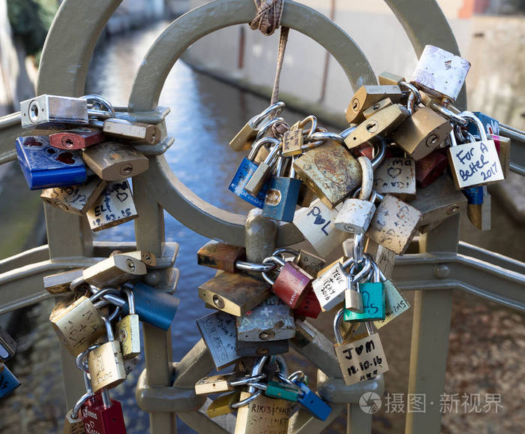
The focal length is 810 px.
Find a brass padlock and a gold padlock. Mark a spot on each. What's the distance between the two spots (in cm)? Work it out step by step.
Brass padlock: at (106, 362), depth ≈ 81.2 cm
Gold padlock: at (329, 172), depth ≈ 76.8 cm
Gap across the image ≈ 28.9 cm
Depth gap = 81.2 − 76.8 = 4.4 cm
Distance = √(gap across the image² + depth gap²) = √(28.9² + 4.4²) = 29.2 cm
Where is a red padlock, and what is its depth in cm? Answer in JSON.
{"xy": [289, 281], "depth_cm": 81.3}
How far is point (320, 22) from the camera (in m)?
0.819
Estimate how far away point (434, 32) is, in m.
0.838
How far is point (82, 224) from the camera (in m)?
0.896
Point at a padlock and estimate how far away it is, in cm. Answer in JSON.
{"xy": [359, 354], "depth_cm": 78.6}
